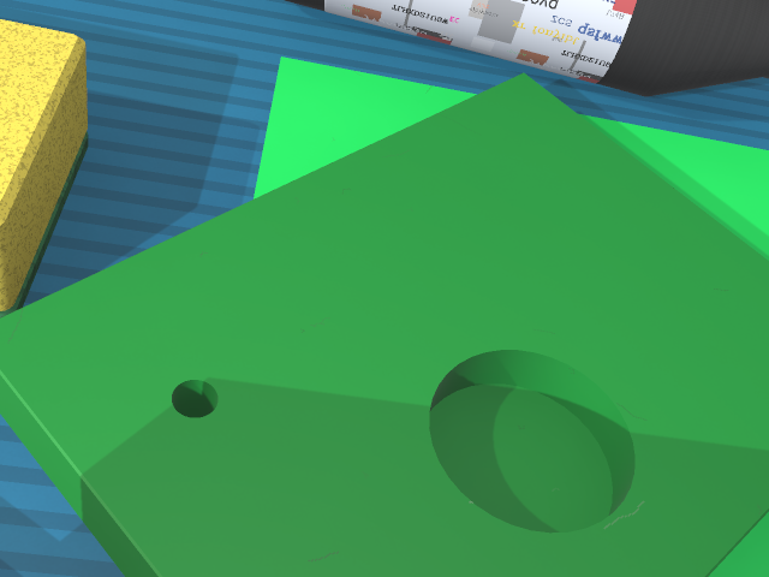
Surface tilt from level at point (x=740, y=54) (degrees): 83
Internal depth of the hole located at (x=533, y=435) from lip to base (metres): 0.015
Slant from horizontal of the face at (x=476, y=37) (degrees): 64
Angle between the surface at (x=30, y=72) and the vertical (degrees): 90
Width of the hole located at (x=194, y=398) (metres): 0.010
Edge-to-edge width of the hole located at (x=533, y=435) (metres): 0.050
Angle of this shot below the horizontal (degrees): 47
